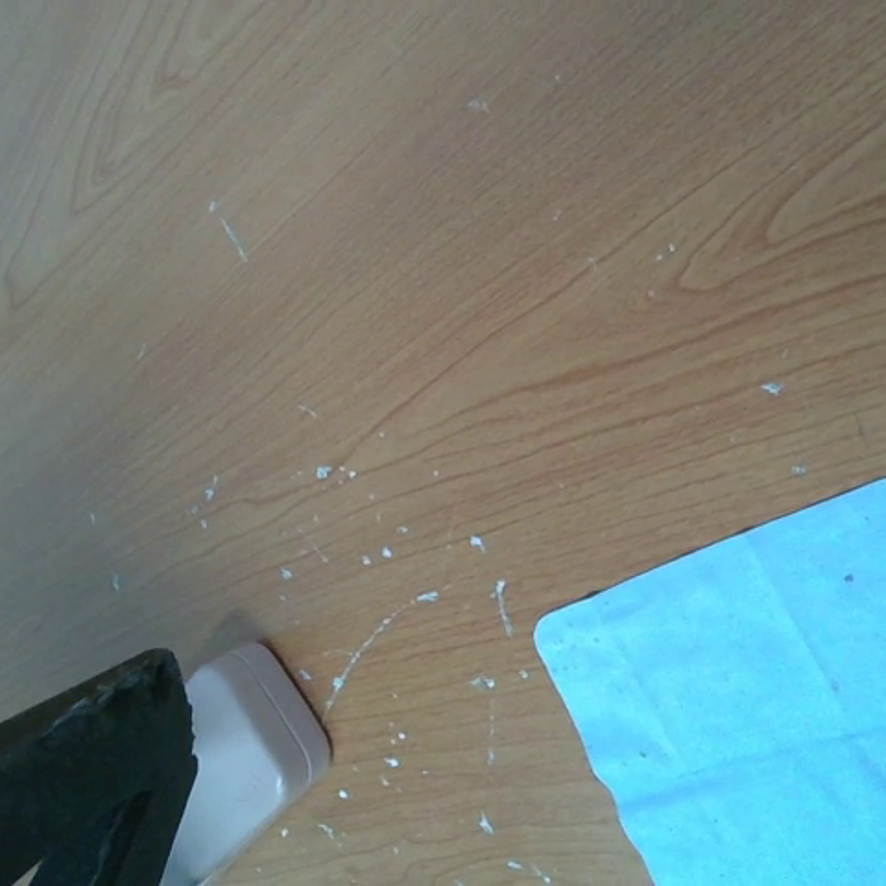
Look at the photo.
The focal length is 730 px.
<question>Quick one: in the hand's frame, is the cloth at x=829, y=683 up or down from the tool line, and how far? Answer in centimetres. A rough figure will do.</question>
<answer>down: 8 cm</answer>
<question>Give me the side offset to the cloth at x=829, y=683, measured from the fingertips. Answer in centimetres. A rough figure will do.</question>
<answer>right: 8 cm</answer>
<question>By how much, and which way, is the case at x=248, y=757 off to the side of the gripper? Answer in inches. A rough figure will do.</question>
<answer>left: 5 in</answer>
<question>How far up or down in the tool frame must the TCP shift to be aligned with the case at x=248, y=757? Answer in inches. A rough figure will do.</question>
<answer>down: 7 in</answer>
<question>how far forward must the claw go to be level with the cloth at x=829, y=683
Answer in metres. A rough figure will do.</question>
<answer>about 0.07 m</answer>
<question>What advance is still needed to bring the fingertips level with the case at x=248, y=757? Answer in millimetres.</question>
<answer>about 134 mm</answer>
